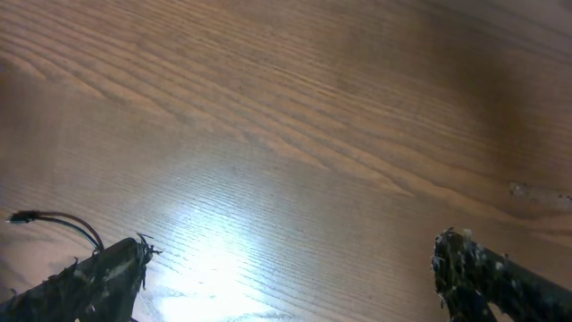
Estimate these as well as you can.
the small plug offset from gripper (L/R) (m; positive means right): -0.31
the small plug along-axis offset from the gripper tips (m): 0.21
